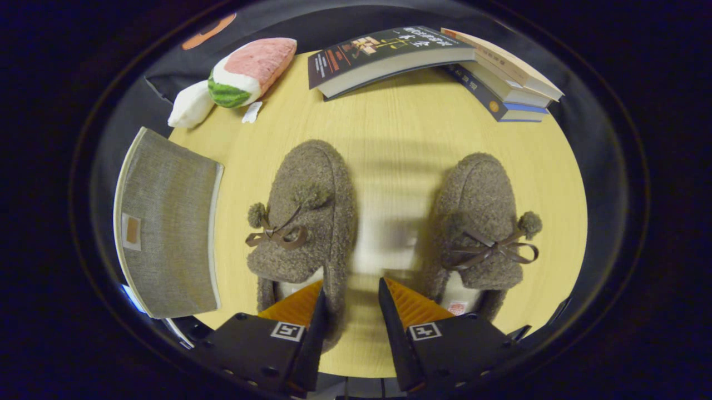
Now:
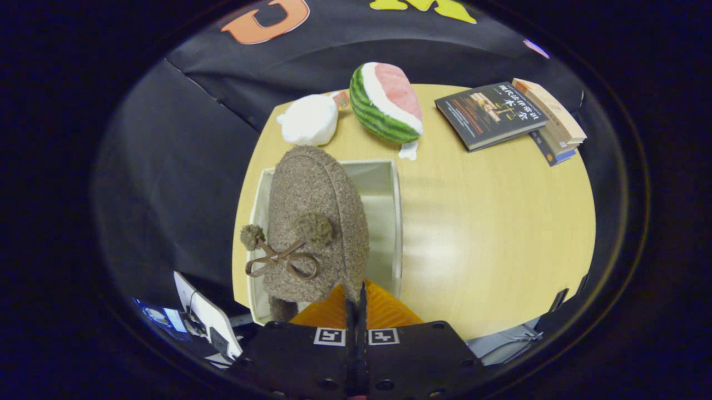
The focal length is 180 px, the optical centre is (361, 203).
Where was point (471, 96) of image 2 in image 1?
[353, 42]
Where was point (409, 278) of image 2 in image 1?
[220, 267]
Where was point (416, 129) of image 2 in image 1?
[242, 87]
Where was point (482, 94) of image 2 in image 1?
[370, 37]
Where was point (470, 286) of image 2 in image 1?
hidden
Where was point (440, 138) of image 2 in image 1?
[295, 93]
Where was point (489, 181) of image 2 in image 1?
[341, 134]
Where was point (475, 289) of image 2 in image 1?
hidden
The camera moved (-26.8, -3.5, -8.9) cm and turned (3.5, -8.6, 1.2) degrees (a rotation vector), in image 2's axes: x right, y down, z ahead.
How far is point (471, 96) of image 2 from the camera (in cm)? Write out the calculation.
In image 1: (353, 42)
Lens distortion: too large to triangulate
Depth by eye ≈ 29.9 cm
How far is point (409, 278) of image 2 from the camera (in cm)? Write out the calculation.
In image 1: (220, 267)
Lens distortion: too large to triangulate
Depth by eye ≈ 29.7 cm
